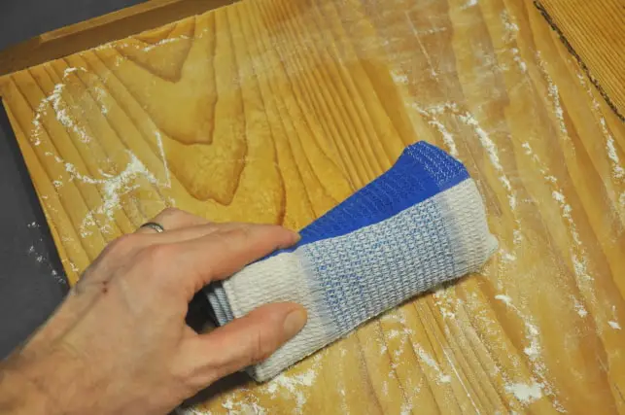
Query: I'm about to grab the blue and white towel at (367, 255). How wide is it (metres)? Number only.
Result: 0.07
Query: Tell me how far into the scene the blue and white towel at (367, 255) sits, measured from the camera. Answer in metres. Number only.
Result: 0.59
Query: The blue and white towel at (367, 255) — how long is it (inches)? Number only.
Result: 7
